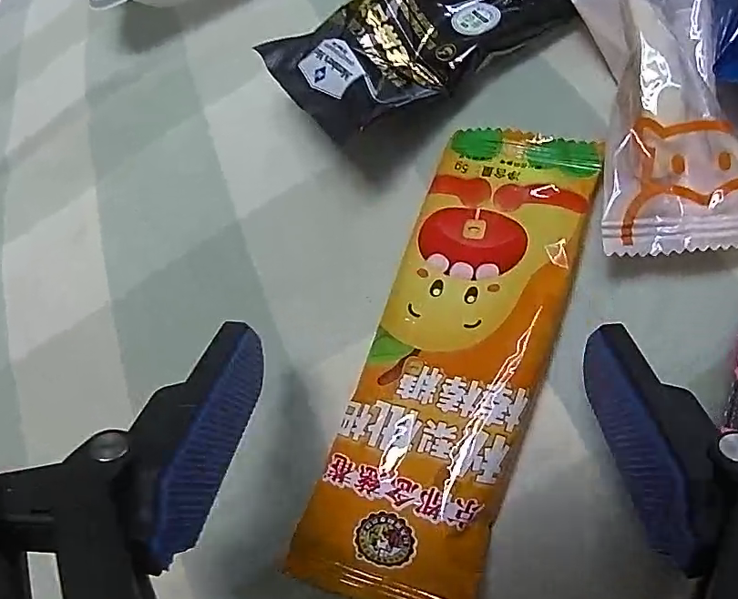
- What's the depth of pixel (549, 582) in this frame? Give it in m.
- 0.116 meters
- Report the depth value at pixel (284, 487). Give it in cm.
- 14.4 centimeters
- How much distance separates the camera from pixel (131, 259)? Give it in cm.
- 18.7 centimeters
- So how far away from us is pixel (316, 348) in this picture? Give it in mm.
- 155 millimeters
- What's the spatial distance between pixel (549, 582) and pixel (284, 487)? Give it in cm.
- 7.1 centimeters
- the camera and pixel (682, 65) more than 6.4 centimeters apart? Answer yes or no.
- yes
